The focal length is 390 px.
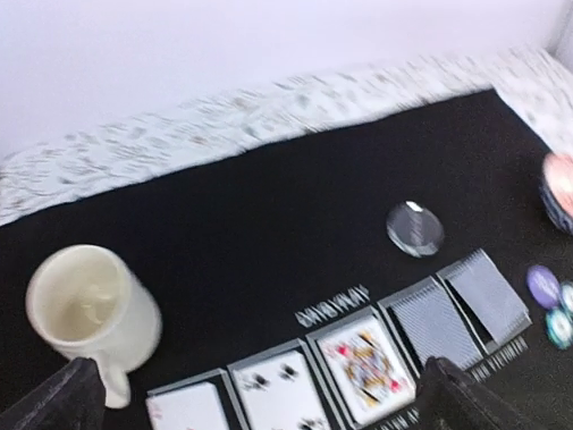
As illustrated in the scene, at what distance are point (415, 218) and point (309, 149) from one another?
0.160 meters

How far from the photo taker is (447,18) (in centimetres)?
58.2

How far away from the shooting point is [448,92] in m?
0.579

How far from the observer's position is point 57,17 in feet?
1.187

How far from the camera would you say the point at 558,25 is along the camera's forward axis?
680 millimetres

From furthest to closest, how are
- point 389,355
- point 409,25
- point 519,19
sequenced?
1. point 519,19
2. point 409,25
3. point 389,355

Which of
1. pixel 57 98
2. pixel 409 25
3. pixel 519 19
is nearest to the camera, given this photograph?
pixel 57 98

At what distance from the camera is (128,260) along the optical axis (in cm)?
38.5

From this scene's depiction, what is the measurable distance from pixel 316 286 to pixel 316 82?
340 millimetres

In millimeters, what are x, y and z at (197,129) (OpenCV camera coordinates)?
(-119, -115, 504)

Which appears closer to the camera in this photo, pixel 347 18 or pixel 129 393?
pixel 129 393

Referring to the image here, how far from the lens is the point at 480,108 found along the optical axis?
0.558 metres

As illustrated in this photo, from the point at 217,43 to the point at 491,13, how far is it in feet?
1.730

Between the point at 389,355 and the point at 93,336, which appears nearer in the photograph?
the point at 93,336

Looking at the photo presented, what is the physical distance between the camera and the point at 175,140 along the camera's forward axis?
0.492 metres

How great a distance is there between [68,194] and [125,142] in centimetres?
10.8

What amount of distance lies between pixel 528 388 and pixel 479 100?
1.479ft

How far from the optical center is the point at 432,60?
636mm

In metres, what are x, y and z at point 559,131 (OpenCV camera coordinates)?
(0.476, -0.135, 0.545)

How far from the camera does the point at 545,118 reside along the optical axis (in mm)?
560

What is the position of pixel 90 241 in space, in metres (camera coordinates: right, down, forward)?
(-0.220, 0.032, 0.395)

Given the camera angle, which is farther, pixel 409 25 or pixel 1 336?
pixel 409 25

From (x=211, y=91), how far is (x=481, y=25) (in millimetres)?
528
